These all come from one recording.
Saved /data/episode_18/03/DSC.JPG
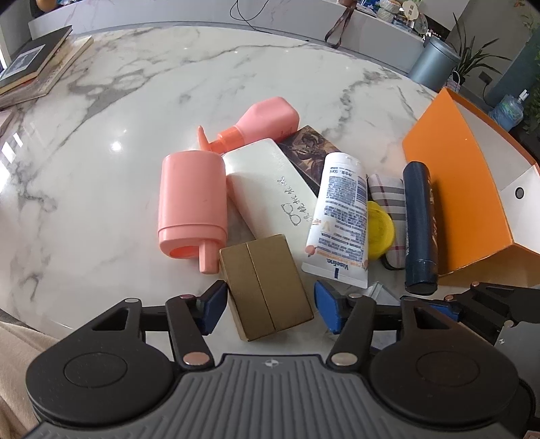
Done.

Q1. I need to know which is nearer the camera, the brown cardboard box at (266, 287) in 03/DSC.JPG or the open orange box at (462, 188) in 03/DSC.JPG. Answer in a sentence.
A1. For the brown cardboard box at (266, 287) in 03/DSC.JPG versus the open orange box at (462, 188) in 03/DSC.JPG, closer to the camera is the brown cardboard box.

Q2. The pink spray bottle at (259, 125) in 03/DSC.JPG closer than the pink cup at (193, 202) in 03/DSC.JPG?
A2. no

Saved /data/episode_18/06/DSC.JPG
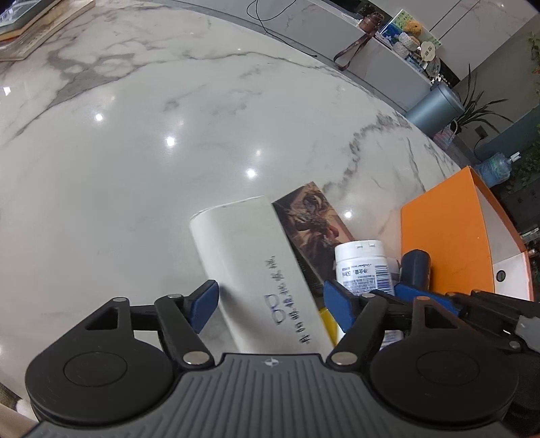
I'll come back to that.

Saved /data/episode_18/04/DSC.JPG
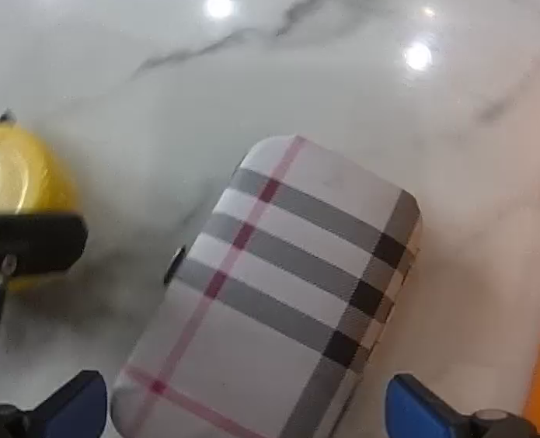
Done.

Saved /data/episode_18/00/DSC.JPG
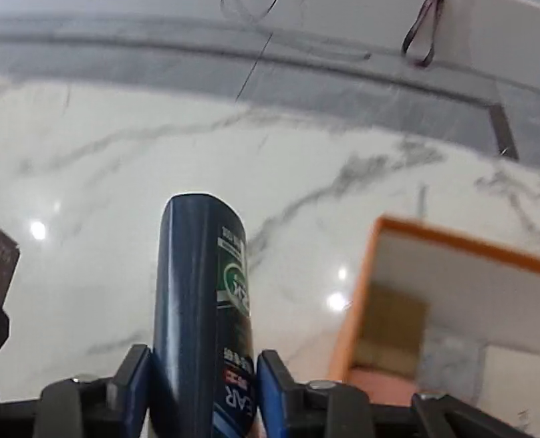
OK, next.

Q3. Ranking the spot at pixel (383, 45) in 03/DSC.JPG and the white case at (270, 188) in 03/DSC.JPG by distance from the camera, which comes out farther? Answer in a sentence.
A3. Of the spot at pixel (383, 45) in 03/DSC.JPG and the white case at (270, 188) in 03/DSC.JPG, the camera is farther from the spot at pixel (383, 45) in 03/DSC.JPG.

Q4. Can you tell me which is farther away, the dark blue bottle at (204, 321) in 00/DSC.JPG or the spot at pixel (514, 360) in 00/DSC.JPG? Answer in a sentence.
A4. For the dark blue bottle at (204, 321) in 00/DSC.JPG versus the spot at pixel (514, 360) in 00/DSC.JPG, the deeper object is the spot at pixel (514, 360) in 00/DSC.JPG.

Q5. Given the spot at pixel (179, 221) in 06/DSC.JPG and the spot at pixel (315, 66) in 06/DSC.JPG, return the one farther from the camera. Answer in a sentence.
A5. Of the spot at pixel (179, 221) in 06/DSC.JPG and the spot at pixel (315, 66) in 06/DSC.JPG, the one sitting further away is the spot at pixel (315, 66) in 06/DSC.JPG.

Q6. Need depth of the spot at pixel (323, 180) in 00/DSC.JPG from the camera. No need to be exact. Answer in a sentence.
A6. The camera is separated from the spot at pixel (323, 180) in 00/DSC.JPG by 0.48 meters.

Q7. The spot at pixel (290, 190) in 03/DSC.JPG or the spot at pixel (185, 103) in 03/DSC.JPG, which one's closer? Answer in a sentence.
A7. When the spot at pixel (185, 103) in 03/DSC.JPG and the spot at pixel (290, 190) in 03/DSC.JPG are compared by distance to the camera, the closer is the spot at pixel (290, 190) in 03/DSC.JPG.

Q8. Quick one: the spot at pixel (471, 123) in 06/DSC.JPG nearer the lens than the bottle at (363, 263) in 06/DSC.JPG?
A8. no

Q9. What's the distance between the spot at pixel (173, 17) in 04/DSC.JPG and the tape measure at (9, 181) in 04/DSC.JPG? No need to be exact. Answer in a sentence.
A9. The tape measure at (9, 181) in 04/DSC.JPG lies at a distance from the spot at pixel (173, 17) in 04/DSC.JPG of about 0.10 meters.

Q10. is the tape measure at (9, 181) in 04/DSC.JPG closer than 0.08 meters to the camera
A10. no

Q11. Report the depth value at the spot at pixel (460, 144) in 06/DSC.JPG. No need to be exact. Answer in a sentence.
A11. From the lens, the spot at pixel (460, 144) in 06/DSC.JPG is about 1.82 meters away.

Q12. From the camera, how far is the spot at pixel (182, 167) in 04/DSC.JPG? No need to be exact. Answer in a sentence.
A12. The spot at pixel (182, 167) in 04/DSC.JPG has a depth from the camera of 0.20 meters.

